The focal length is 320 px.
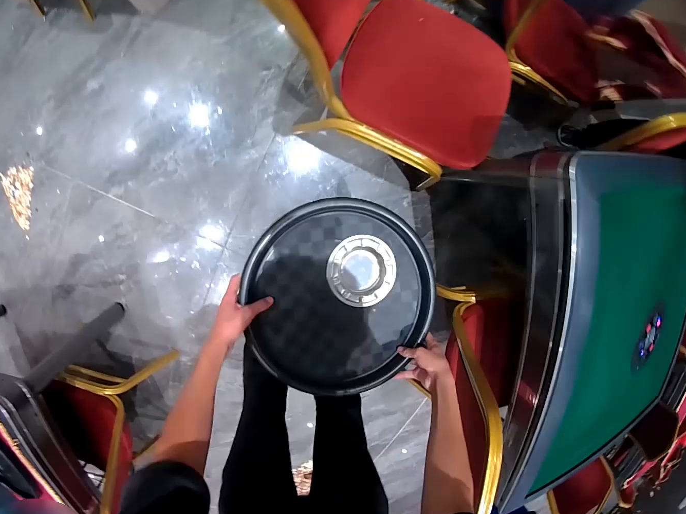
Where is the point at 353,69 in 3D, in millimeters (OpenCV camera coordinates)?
(40, -447, 664)

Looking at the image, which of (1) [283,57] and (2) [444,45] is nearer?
(2) [444,45]

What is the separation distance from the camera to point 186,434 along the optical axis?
314 millimetres

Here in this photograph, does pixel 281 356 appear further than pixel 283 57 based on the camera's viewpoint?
No

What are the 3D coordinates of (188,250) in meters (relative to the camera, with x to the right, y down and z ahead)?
(-0.555, -0.029, 1.048)

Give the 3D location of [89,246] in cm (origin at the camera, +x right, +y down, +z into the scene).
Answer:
(-98.7, -5.7, 95.0)

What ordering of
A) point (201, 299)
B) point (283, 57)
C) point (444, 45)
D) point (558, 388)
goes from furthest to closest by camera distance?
point (201, 299) > point (283, 57) > point (444, 45) > point (558, 388)

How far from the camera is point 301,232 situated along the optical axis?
1.825 ft

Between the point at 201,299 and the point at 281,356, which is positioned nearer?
the point at 281,356

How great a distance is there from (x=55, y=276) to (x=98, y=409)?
0.644 metres

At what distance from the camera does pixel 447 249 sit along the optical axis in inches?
44.24

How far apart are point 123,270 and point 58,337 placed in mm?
520

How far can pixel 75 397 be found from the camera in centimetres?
66.0

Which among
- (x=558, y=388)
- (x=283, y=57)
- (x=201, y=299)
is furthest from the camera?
(x=201, y=299)

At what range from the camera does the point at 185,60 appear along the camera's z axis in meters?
0.847

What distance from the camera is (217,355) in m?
0.422

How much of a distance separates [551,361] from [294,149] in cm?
94.3

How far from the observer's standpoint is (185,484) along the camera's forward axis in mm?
237

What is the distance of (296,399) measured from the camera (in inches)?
48.66

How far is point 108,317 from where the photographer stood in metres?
0.932

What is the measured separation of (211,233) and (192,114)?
43.3cm

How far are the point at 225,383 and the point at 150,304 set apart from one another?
436mm

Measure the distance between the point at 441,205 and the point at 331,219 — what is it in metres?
0.689
